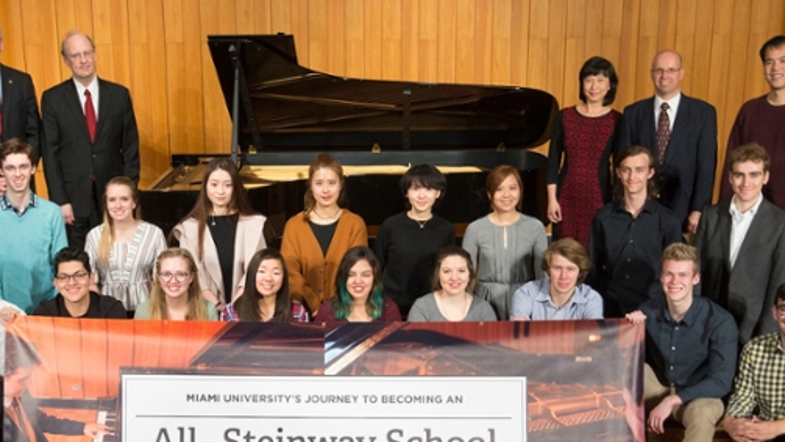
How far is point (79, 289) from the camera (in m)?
4.270
